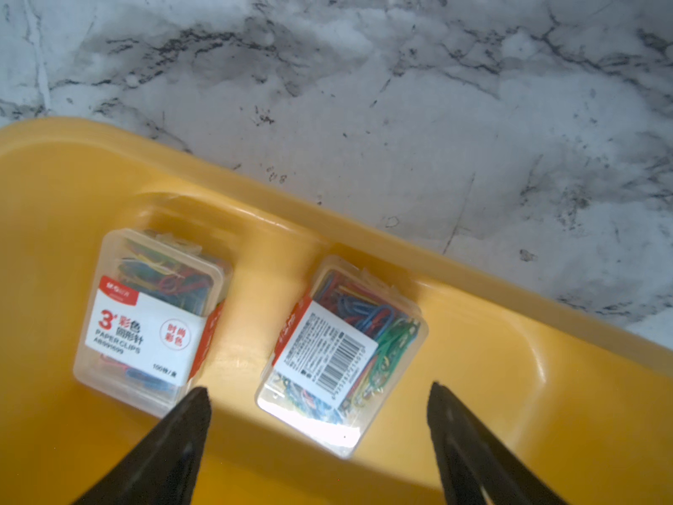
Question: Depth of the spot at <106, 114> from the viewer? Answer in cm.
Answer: About 12.6 cm.

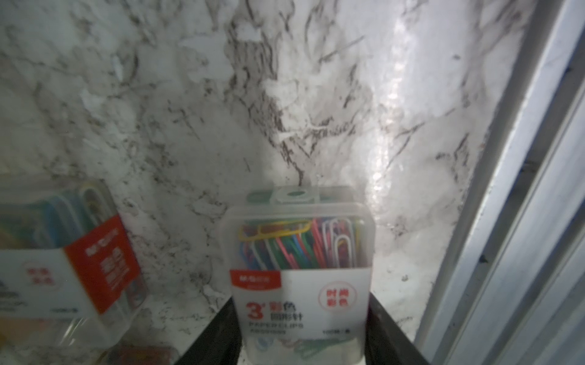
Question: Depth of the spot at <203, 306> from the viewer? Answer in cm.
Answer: About 10.9 cm.

